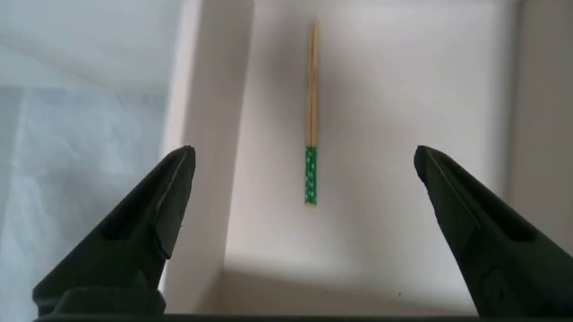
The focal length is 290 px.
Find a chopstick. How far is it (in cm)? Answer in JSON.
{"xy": [313, 37], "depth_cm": 37.9}
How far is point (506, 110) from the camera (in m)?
0.338
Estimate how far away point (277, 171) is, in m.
0.390
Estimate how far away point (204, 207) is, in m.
0.320
